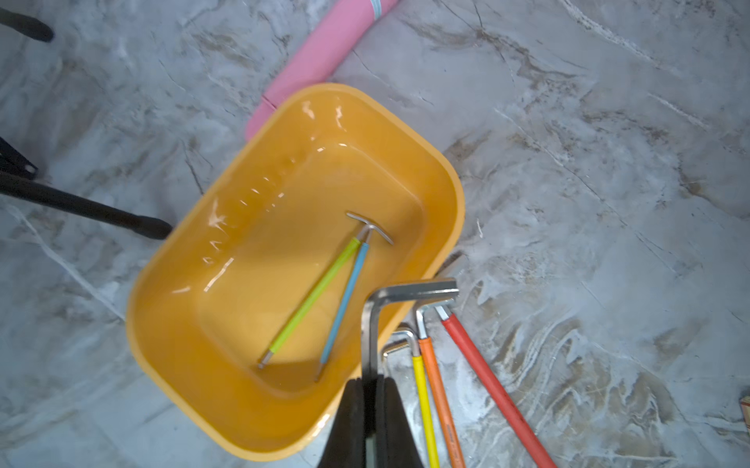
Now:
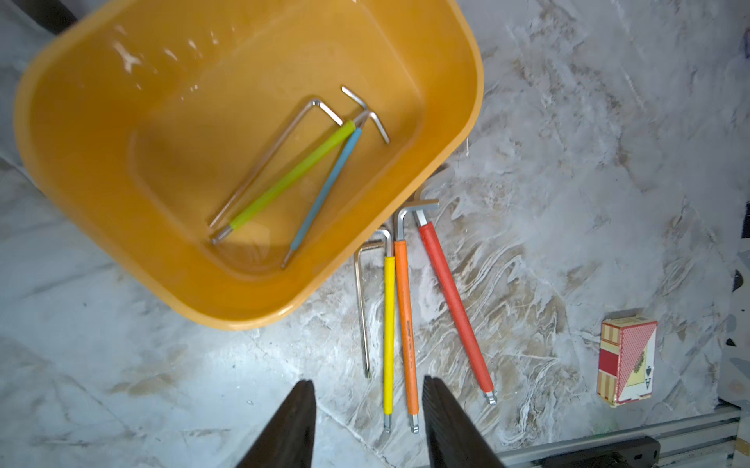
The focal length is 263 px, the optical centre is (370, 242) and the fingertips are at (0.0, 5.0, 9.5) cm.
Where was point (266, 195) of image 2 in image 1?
[296, 317]
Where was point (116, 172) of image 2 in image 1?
[190, 325]
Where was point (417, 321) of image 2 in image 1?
[461, 421]
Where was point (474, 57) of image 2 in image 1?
[440, 162]
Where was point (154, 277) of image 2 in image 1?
[208, 421]
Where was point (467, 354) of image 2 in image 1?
[532, 458]
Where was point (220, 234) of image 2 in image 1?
[264, 358]
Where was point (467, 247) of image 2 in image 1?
[504, 331]
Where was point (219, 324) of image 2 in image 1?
[261, 457]
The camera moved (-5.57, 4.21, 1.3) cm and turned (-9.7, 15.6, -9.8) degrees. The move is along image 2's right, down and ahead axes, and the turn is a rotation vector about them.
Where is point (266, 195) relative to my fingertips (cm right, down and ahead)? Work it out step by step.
In image 1: (296, 317)
Lens distortion: small
Without the rotation = (296, 317) rotated by (9.7, -15.6, 9.8) degrees = (204, 256)
Shift in x = 204 - 266 = -62 px
Pixels from centre = 204 - 370 = -166 px
Depth = (focal length * move right - pixels from centre * move ahead) / shift = (263 * (-5.57) - (-166) * 1.3) / (-62) = (-1464.91 - (-215.8)) / (-62) = -1249.11 / (-62) = 20.1 cm
Right of the camera ~ -8.0 cm
Down from the camera ~ -3.3 cm
Offset = (right, down, depth) - fingertips = (-8.0, -3.3, 20.1) - (0.0, 5.0, 9.5) = (-8.0, -8.3, 10.6) cm
Would closing now pinch that exact spot? no
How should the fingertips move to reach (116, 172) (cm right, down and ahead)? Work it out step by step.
In image 1: (190, 325)
Lens distortion: small, but non-square pixels can throw off triangulation
Depth by eye ~ 16.8 cm
Right of the camera ~ -16.3 cm
Down from the camera ~ -4.2 cm
Offset = (right, down, depth) - fingertips = (-16.3, -4.2, 16.8) - (0.0, 5.0, 9.5) = (-16.3, -9.2, 7.3) cm
Would closing now pinch that exact spot? no
